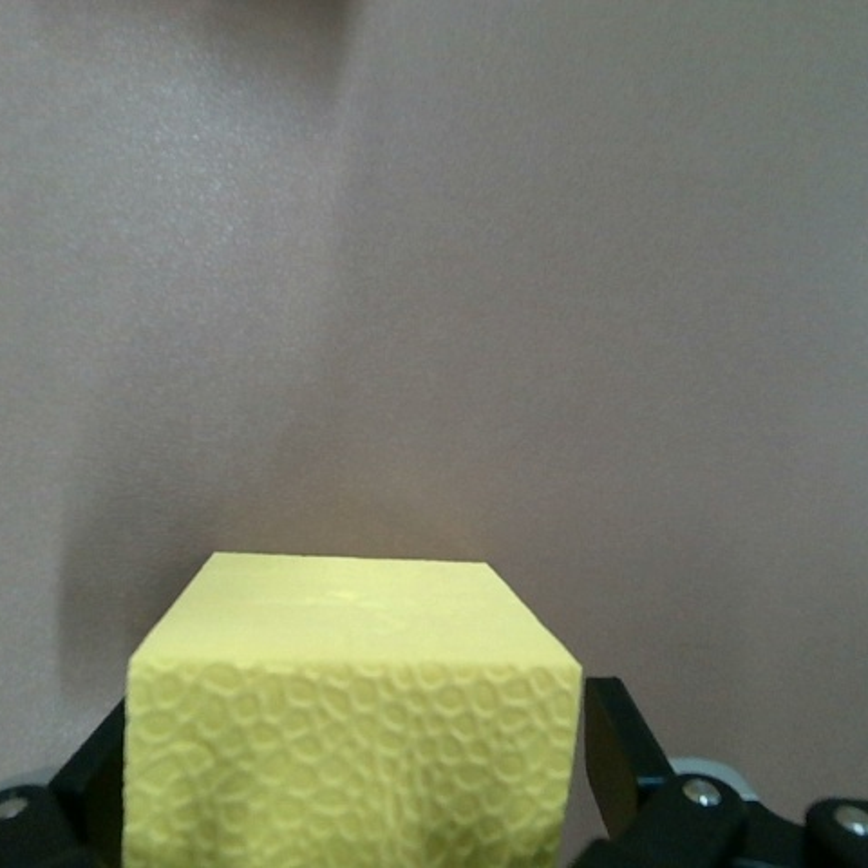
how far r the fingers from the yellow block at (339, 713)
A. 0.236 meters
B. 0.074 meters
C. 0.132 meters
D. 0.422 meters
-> B
